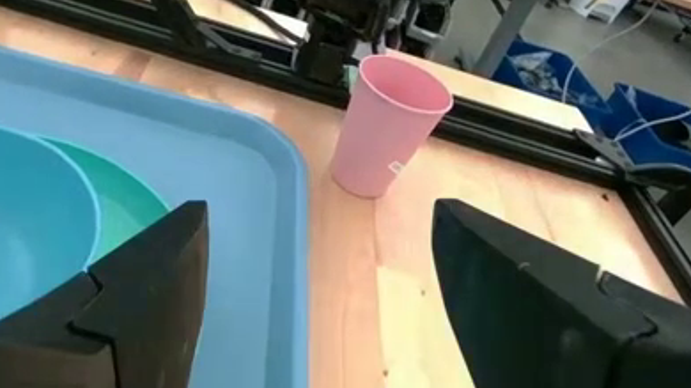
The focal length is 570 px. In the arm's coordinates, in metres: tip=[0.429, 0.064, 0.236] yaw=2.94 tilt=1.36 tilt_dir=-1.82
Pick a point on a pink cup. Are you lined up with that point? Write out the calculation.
Pink cup: pixel (390, 124)
Going straight down, the gripper lands: below the picture
Error right in the picture: about 0.128 m
Error up in the picture: about 0.298 m
Picture right, in the arm's axes = (cos(yaw), sin(yaw)) = (cos(2.94), sin(2.94)) = (-0.980, 0.200)
Picture up, in the arm's axes = (-sin(yaw), cos(yaw)) = (-0.200, -0.980)
Move = error right * picture right + error up * picture up = 0.128 * (-0.980, 0.200) + 0.298 * (-0.200, -0.980) = (-0.185, -0.266) m
New position = tip + move = (0.429, 0.064) + (-0.185, -0.266) = (0.244, -0.202) m
Distance to move = sqrt((-0.185)^2 + (-0.266)^2) = 0.324 m
Lined up (within 0.02 m)? 0.324 >= 0.02, so no
